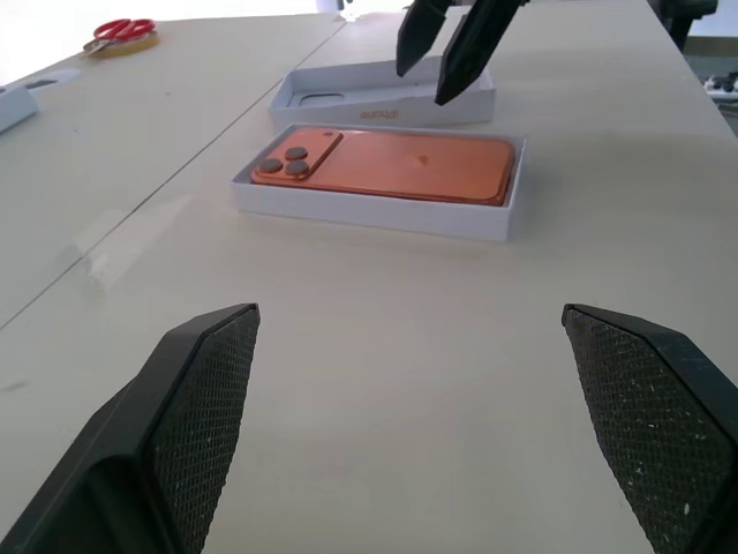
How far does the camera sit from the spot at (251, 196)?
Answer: Around 28.9 cm.
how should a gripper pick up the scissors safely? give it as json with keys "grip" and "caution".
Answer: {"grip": "hold them by the handles with the blades closed", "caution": "keep the blade tips pointed away from people"}
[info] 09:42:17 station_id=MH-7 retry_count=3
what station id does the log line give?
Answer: the log line gives the station id as MH-7.
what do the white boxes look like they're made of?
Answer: they look like they're made of stiff white cardboard.
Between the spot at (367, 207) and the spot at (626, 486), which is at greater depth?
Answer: The spot at (367, 207).
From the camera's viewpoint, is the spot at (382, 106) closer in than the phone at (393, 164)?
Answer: No.
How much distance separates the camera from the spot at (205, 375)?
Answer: Around 7.2 cm.
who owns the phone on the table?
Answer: i can't tell who owns it from a photo.
